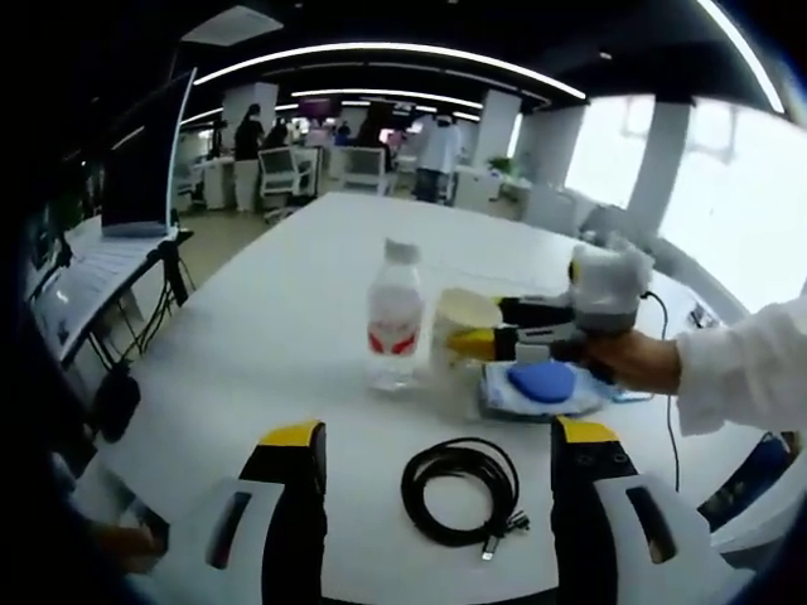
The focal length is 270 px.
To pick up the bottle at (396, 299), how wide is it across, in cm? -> ~5.1 centimetres
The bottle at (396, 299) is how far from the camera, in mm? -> ~234 millimetres
